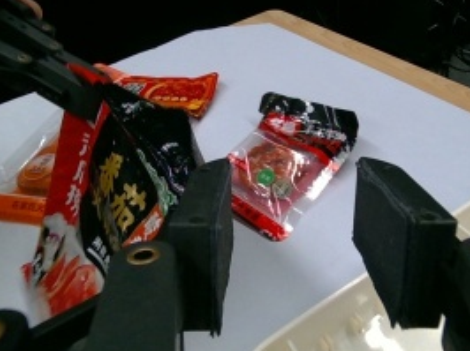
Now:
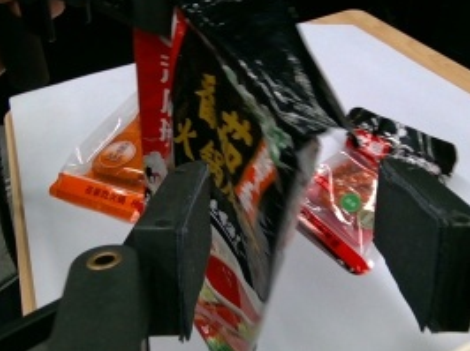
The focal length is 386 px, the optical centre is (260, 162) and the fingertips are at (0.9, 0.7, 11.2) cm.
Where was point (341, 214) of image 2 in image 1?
[258, 188]
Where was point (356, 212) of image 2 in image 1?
[271, 185]
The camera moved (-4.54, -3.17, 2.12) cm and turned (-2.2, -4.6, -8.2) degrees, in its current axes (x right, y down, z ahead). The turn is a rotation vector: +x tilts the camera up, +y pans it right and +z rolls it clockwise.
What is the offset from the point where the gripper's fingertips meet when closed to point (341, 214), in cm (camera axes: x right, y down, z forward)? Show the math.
In image 1: (258, 188)
Lens distortion: small
Corrected for the turn = (258, 188) rotated by (2.2, 4.6, 8.2) degrees = (286, 175)
Parallax in x = 286 - 341 = -55 px
Pixels from centre = 286 - 260 = 26 px
Depth = (focal length * move right - pixels from centre * move ahead) / parallax = (386 * (-4.54) - 26 * 2.12) / (-55) = (-1752.44 - 55.12) / (-55) = -1807.56 / (-55) = 32.9 cm
Right of the camera = (x - centre x) * depth / focal length = (341 - 260) * 32.9 / 386 = 6.9 cm
Down from the camera = (y - centre y) * depth / focal length = (214 - 162) * 32.9 / 386 = 4.4 cm
From the fingertips = (right, down, depth) - fingertips = (6.9, 4.4, 32.9) - (0.9, 0.7, 11.2) = (6.0, 3.7, 21.7) cm
Would closing now pinch that exact spot? no
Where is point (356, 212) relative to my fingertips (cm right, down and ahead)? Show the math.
In image 1: (271, 185)
Lens distortion: small
Corrected for the turn = (271, 185) rotated by (2.2, 4.6, 8.2) degrees = (300, 174)
Parallax in x = 300 - 356 = -56 px
Pixels from centre = 300 - 260 = 40 px
Depth = (focal length * move right - pixels from centre * move ahead) / parallax = (386 * (-4.54) - 40 * 2.12) / (-56) = (-1752.44 - 84.8) / (-56) = -1837.24 / (-56) = 32.8 cm
Right of the camera = (x - centre x) * depth / focal length = (356 - 260) * 32.8 / 386 = 8.2 cm
Down from the camera = (y - centre y) * depth / focal length = (212 - 162) * 32.8 / 386 = 4.2 cm
From the fingertips = (right, down, depth) - fingertips = (8.2, 4.2, 32.8) - (0.9, 0.7, 11.2) = (7.3, 3.5, 21.6) cm
Would closing now pinch that exact spot? no
